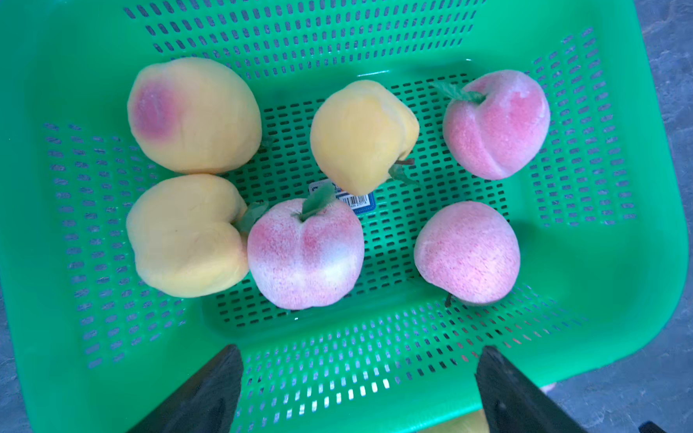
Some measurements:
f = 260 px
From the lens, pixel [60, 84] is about 149 millimetres away.
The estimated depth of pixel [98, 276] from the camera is 154 millimetres.
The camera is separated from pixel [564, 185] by 206 millimetres.
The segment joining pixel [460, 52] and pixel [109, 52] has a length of 264 millimetres.
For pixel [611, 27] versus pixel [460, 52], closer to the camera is pixel [611, 27].
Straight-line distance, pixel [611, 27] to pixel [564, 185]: 102 millimetres.
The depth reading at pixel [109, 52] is 162 millimetres.
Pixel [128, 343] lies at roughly 164 millimetres from the camera.
